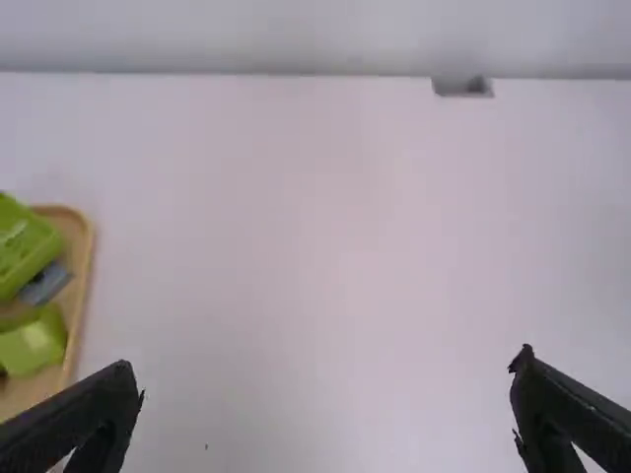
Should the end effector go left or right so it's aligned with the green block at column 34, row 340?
left

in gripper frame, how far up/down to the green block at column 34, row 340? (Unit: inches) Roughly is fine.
down by 4 inches

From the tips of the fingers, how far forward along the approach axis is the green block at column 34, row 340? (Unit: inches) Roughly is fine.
roughly 5 inches

